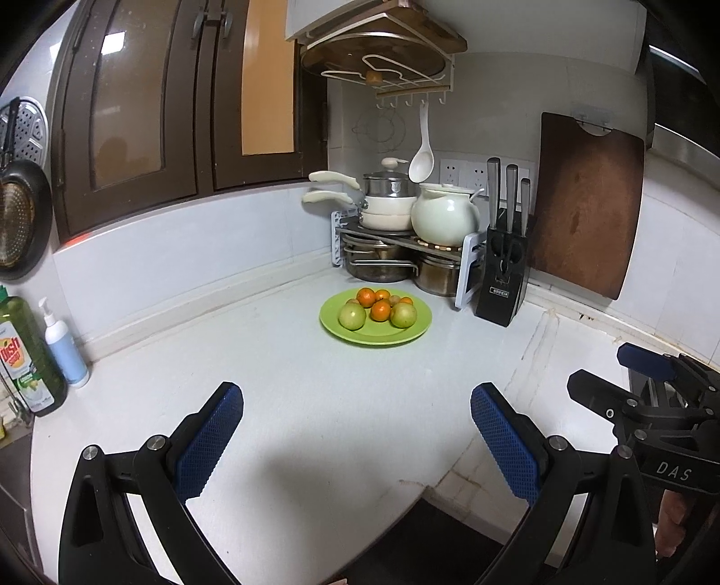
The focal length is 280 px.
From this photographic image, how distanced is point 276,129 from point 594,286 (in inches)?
35.40

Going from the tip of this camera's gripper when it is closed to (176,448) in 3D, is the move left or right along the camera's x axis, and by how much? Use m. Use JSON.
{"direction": "left", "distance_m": 0.055}

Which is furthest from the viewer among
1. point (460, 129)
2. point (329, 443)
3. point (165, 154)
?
point (460, 129)

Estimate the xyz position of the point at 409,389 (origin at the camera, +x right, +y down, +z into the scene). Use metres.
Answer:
(0.077, 0.121, 0.386)

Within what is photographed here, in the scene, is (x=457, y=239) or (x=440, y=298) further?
(x=440, y=298)

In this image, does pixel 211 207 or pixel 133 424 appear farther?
pixel 211 207

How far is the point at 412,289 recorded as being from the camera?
0.689 m

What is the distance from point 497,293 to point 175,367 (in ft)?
2.085

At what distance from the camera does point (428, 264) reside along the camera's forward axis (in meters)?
0.636

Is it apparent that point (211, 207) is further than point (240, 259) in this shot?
No

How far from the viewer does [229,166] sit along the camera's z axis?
1.849ft

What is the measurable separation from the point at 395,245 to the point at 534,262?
351 mm

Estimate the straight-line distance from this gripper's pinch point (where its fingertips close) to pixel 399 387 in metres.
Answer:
0.278

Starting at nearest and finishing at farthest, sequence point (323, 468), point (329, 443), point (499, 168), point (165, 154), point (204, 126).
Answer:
point (323, 468) → point (329, 443) → point (499, 168) → point (165, 154) → point (204, 126)

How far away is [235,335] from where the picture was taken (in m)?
0.505

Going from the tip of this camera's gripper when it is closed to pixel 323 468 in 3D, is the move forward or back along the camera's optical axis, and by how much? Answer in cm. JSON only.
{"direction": "forward", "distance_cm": 14.1}

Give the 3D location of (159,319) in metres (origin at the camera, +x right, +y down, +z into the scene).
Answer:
(-0.431, 0.030, 0.492)

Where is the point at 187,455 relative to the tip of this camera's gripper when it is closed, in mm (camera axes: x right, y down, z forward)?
(-51, 11, -67)

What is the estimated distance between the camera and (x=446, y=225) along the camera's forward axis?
529mm

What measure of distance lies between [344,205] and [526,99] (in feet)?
1.974

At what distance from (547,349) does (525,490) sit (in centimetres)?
51.0

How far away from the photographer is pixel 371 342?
1.503 feet

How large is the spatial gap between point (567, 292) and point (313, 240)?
0.702 meters

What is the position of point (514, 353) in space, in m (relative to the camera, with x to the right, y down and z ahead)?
(0.290, 0.088, 0.446)

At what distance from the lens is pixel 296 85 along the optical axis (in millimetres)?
592

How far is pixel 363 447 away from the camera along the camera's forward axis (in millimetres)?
299

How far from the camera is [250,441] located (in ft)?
0.977
